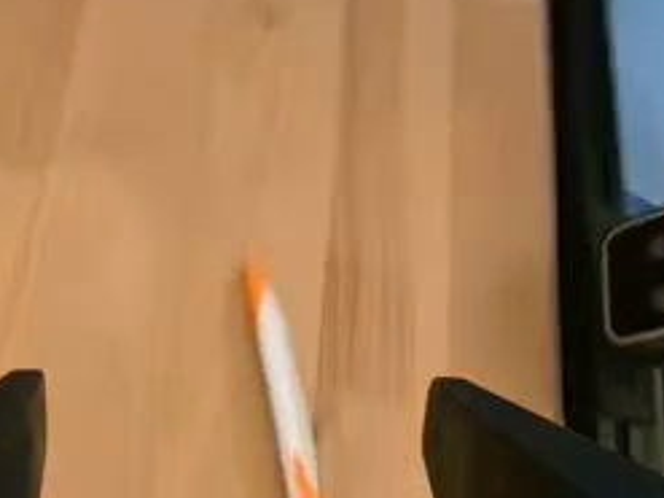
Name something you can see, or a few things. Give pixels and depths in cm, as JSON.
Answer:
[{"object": "orange-and-white toothbrush", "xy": [302, 491], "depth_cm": 25.2}]

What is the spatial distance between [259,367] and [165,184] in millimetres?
65

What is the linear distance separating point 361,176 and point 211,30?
7.4cm

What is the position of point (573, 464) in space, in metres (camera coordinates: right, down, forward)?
(0.021, 0.020, 0.085)

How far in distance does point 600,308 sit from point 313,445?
0.12 m

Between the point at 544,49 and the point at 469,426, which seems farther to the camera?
the point at 544,49

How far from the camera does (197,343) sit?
0.851ft

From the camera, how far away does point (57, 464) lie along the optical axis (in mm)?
225

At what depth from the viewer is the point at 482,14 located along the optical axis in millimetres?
379

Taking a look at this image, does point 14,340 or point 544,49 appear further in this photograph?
point 544,49

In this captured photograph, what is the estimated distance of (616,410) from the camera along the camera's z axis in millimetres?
321

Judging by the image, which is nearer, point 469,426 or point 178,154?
point 469,426

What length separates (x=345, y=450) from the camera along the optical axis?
0.27 m

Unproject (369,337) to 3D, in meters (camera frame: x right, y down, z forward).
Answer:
(0.011, 0.029, 0.291)

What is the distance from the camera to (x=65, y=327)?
0.24 metres

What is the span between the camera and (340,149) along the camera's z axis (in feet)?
1.03

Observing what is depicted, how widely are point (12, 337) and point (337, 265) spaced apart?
112 mm

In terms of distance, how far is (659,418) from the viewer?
322mm
